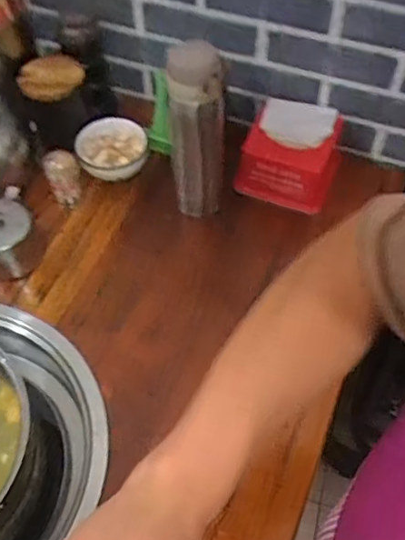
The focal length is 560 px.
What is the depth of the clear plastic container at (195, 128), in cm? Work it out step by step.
Edges: (193, 40), (199, 217)
Actual size ≈ 21.4 cm
Apparent size = √((199 − 193)² + (217 − 40)²) = 177 px
Depth = focal length × actual size / apparent size = 560 × 21.4 / 177 = 67.7 cm
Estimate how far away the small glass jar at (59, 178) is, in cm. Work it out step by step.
Edges: (50, 151), (74, 205)
Actual size ≈ 7.9 cm
Apparent size = √((74 − 50)² + (205 − 151)²) = 59 px
Depth = focal length × actual size / apparent size = 560 × 7.9 / 59 = 75.0 cm
